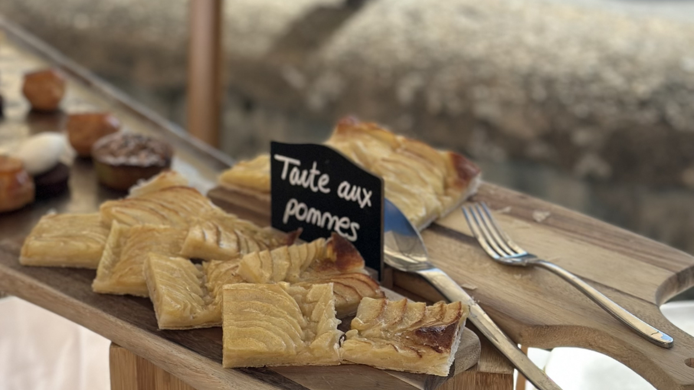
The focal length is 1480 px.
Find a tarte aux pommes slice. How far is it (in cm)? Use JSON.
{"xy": [405, 336], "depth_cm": 88.0}
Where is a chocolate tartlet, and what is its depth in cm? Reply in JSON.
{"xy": [130, 159], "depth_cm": 129.9}
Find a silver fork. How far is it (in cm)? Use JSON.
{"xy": [525, 258], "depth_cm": 99.2}
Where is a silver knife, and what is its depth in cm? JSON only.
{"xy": [418, 264], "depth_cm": 97.9}
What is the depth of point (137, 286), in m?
0.95
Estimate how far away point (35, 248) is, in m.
1.00
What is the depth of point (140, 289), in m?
0.95
